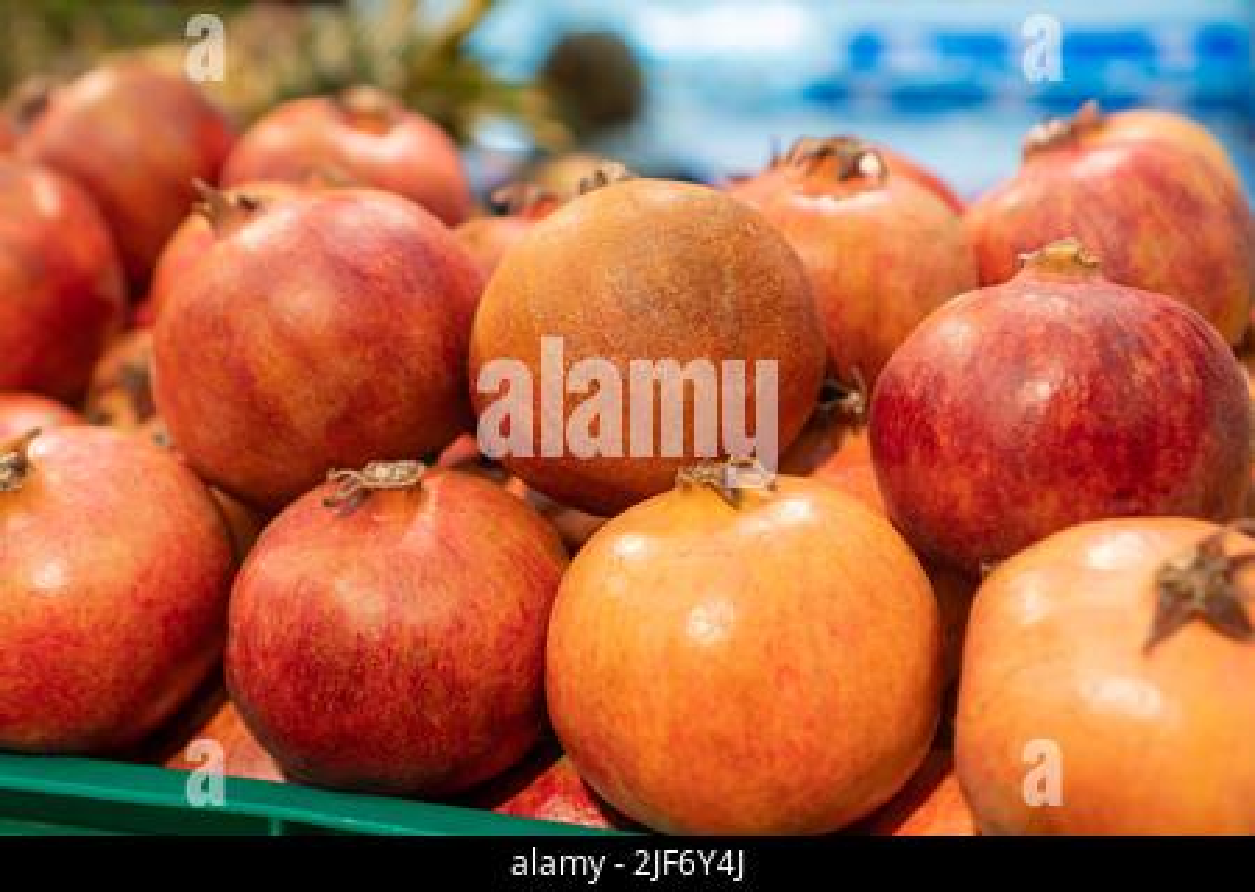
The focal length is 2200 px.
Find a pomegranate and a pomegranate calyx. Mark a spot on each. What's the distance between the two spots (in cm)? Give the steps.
Pomegranate: pixel (746, 659), depth ~ 48.5 cm
Pomegranate calyx: pixel (372, 480), depth ~ 54.2 cm
Offset in the image plane ~ 9.7 cm
Depth offset = 54.2 - 48.5 = 5.7 cm
Distance = sqrt(offset in the image plane**2 + depth offset**2) = sqrt(9.7**2 + 5.7**2) = 11.3 cm
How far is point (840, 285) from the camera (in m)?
0.604
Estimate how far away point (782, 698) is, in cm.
48.5
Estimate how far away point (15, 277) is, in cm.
71.8
